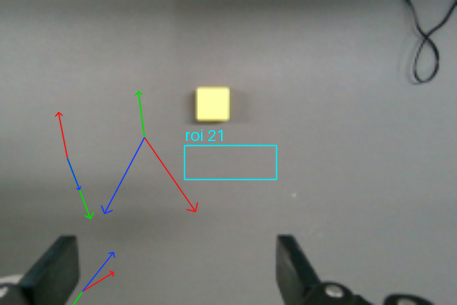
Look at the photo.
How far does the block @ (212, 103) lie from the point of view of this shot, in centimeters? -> approximately 52.0 centimeters
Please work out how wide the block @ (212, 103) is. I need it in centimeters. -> approximately 5.2 centimeters
